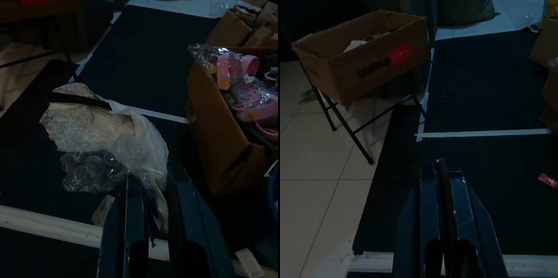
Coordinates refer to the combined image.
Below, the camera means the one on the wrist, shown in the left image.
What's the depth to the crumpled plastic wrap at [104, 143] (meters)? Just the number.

0.100

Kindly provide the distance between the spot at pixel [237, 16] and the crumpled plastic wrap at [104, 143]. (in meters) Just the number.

1.483

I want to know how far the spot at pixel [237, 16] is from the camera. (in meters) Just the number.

1.303

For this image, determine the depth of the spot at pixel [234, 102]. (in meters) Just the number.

0.779

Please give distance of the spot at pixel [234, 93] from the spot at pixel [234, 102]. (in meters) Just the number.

0.039

